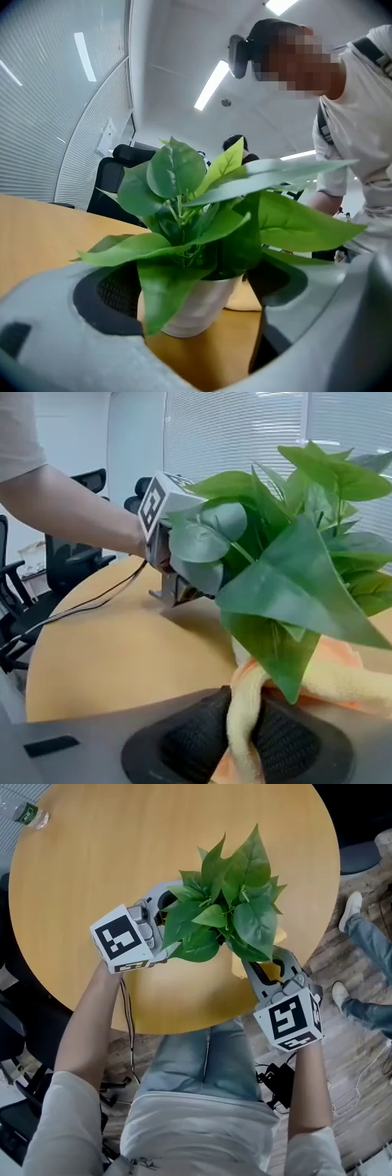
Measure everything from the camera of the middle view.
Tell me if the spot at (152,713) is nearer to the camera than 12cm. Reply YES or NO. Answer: YES
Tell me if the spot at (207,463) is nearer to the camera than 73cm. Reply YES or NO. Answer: NO
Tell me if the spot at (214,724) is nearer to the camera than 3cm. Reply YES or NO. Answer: NO
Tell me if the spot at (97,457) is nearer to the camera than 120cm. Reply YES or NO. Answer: NO
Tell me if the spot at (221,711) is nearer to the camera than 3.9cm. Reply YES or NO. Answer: NO
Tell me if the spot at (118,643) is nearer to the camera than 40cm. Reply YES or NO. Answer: YES
